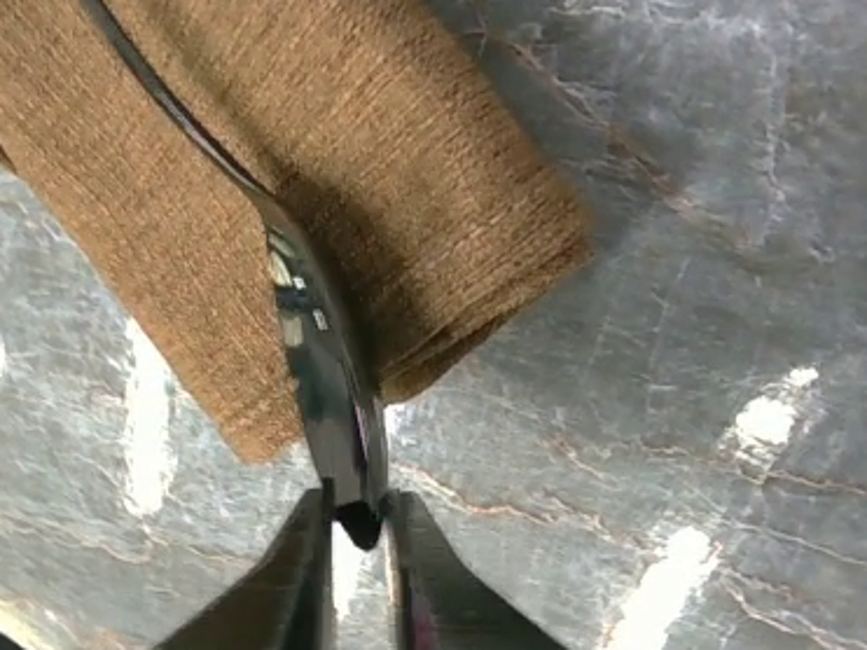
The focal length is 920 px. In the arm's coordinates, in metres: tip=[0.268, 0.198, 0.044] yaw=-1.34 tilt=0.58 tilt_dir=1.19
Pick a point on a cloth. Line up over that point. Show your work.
Cloth: pixel (262, 1)
Spot straight below the gripper: (448, 407)
Gap right in the image: about -0.020 m
Gap up in the image: about 0.075 m
Image right, in the arm's axes = (cos(yaw), sin(yaw)) = (cos(-1.34), sin(-1.34)) = (0.229, -0.973)
Image up, in the arm's axes = (-sin(yaw), cos(yaw)) = (0.973, 0.229)
Move = gap right * image right + gap up * image up = -0.020 * (0.229, -0.973) + 0.075 * (0.973, 0.229) = (0.068, 0.037) m
Target = tip + move = (0.268, 0.198) + (0.068, 0.037) = (0.336, 0.235) m
Length of the move = sqrt(0.068^2 + 0.037^2) = 0.077 m
Already lined up (within 0.02 m)? 0.077 >= 0.02, so no
